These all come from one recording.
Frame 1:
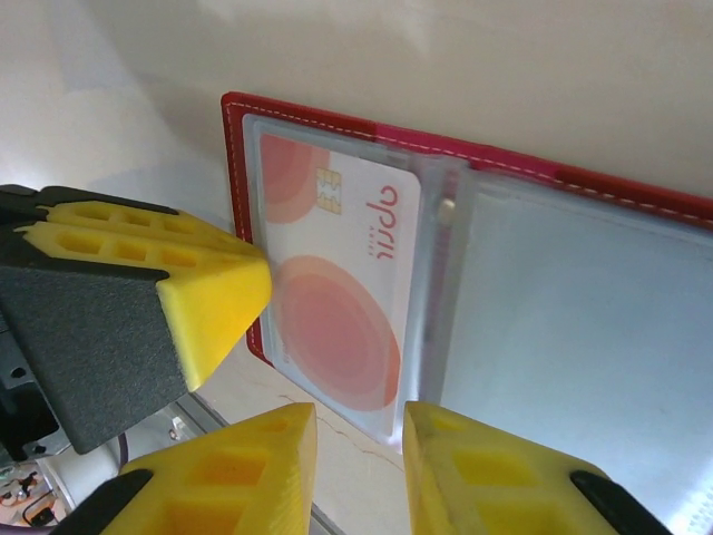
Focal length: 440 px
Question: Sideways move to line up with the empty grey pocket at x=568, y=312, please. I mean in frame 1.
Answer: right 3.9 centimeters

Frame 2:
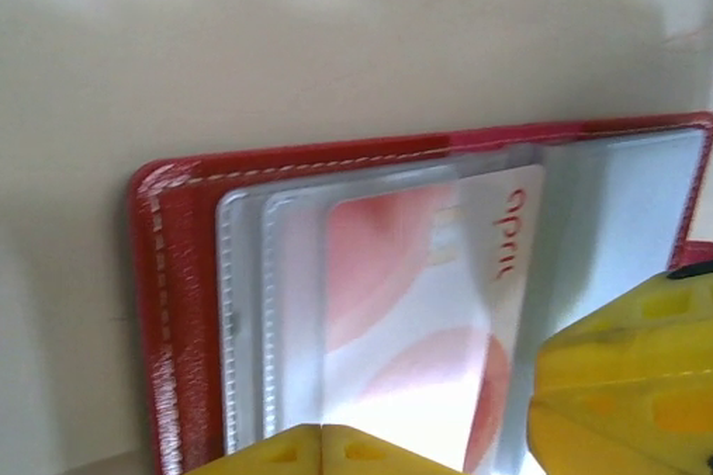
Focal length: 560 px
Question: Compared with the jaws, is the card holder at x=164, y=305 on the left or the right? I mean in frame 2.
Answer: left

